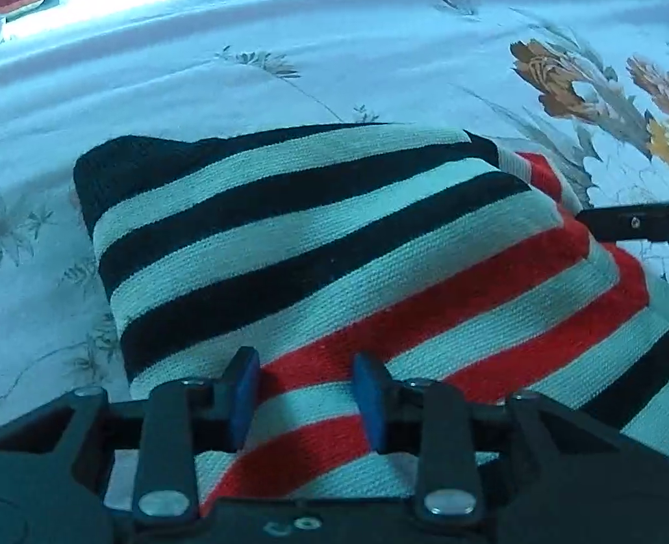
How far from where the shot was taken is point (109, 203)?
0.597 feet

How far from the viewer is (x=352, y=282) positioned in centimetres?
16.1

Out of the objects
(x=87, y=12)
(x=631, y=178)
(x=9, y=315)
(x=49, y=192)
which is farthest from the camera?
(x=87, y=12)

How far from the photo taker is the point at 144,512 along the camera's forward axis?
57 mm

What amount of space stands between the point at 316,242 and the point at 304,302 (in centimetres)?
2.5

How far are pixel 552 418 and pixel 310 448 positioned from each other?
6.9 cm

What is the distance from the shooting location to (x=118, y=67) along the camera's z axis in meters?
0.287

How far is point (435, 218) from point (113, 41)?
0.281m

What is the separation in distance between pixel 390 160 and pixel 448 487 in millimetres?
155

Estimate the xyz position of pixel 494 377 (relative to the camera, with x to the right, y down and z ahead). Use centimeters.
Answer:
(5.3, 3.5, 15.2)

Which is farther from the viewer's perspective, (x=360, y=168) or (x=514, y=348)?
(x=360, y=168)

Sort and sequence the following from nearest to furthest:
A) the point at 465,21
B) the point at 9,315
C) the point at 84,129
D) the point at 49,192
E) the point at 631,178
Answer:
1. the point at 9,315
2. the point at 49,192
3. the point at 84,129
4. the point at 631,178
5. the point at 465,21

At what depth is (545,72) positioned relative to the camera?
0.361 meters

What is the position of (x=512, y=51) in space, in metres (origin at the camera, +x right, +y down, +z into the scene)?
(0.158, -0.190, 0.372)

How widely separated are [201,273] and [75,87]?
205 millimetres

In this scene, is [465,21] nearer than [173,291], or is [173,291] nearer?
[173,291]

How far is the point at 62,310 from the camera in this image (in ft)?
0.610

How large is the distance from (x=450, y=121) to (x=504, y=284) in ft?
0.542

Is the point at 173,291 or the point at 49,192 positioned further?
the point at 49,192

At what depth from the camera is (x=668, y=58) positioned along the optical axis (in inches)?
17.60

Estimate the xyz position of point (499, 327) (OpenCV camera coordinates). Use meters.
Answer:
(0.057, 0.019, 0.161)

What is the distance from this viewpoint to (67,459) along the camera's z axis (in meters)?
0.066

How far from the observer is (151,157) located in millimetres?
195
